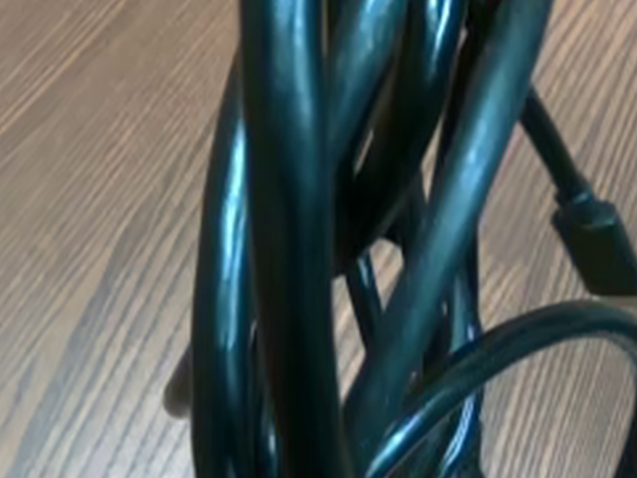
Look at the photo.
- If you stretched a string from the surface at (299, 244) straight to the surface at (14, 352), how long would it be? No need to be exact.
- 36 centimeters.
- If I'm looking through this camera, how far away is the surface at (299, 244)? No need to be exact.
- 7 centimeters.
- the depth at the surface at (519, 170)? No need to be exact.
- 46 centimeters.
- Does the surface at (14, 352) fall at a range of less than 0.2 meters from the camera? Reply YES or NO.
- NO.
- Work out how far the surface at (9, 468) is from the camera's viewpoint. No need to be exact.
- 37 centimeters.
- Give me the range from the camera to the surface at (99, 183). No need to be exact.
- 45 centimeters.
